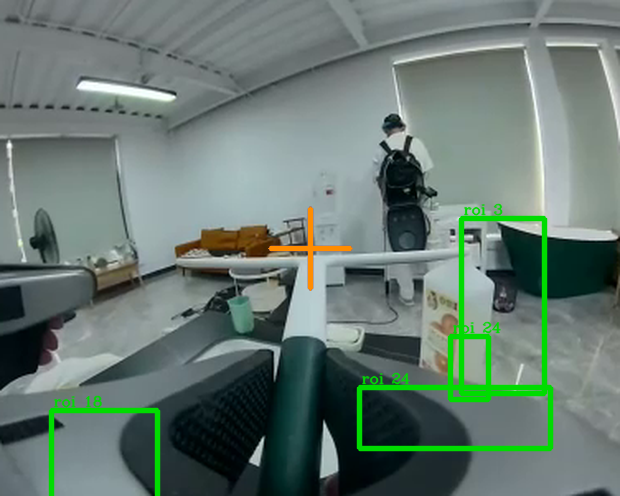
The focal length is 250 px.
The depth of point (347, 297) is 8.9 feet.
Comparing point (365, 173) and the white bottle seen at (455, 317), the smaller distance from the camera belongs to the white bottle seen at (455, 317).
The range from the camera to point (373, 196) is 10.0 feet.
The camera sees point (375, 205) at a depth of 10.1 feet.
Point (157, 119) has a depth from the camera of 13.4 feet.
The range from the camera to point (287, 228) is 11.9 feet.
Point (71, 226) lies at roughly 10.0 feet from the camera.
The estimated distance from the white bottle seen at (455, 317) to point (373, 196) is 9.4 feet.
